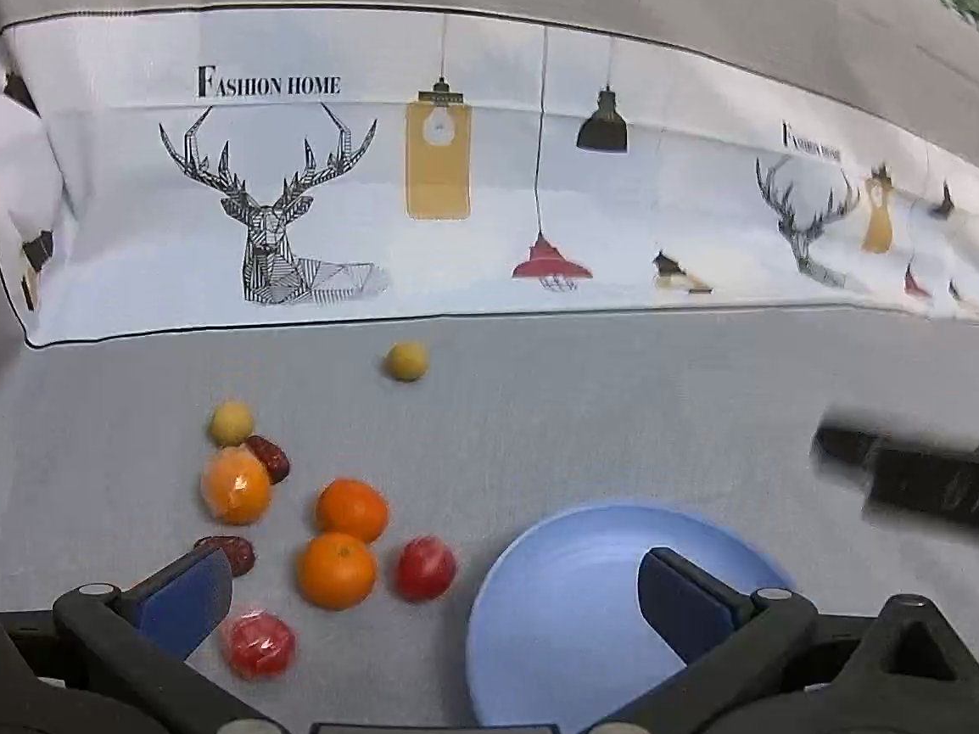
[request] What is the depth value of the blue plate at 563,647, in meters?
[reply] ~0.30 m
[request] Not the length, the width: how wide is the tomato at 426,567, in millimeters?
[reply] ~29 mm
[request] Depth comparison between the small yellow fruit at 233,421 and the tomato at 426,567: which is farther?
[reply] The small yellow fruit
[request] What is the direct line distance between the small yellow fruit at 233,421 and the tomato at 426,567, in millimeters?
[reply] ~147 mm
